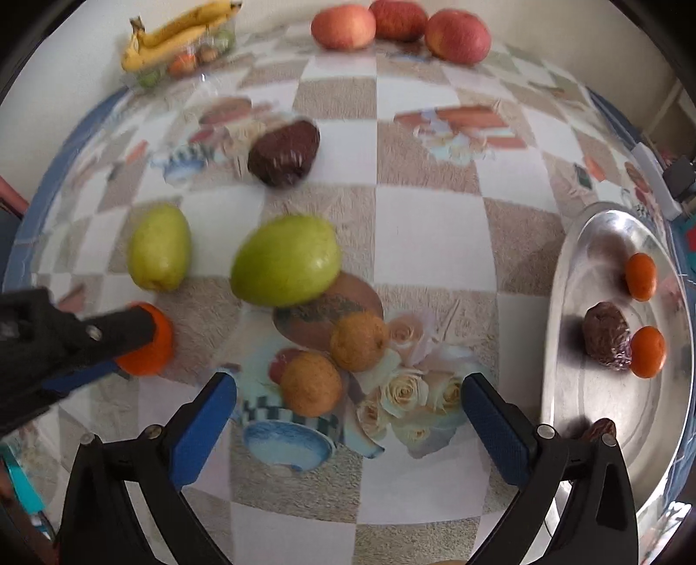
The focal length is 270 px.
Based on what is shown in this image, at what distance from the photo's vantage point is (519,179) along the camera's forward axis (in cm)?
13.8

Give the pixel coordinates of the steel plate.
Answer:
(578, 391)

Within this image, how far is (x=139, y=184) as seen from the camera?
15.8 cm

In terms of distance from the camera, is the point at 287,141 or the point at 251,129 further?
the point at 251,129

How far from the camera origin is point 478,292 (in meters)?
0.122

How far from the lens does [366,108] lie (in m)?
0.157

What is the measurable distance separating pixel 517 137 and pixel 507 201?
0.072 metres

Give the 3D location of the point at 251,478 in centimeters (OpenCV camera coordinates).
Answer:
(-4.6, 8.7, 10.2)

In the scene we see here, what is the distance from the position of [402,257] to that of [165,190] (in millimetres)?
174

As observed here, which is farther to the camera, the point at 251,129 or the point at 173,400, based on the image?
the point at 251,129

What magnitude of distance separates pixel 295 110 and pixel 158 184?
0.120 metres

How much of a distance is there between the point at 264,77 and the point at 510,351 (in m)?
0.293

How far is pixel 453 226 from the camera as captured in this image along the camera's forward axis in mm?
132

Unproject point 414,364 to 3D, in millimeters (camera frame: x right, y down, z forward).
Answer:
(31, 30, 115)

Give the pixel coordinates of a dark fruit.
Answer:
(605,334)

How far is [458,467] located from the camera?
100 mm

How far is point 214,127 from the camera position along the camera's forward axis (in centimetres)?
16.5

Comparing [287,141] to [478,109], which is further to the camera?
[478,109]

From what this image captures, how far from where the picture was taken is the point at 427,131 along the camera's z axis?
14.9cm
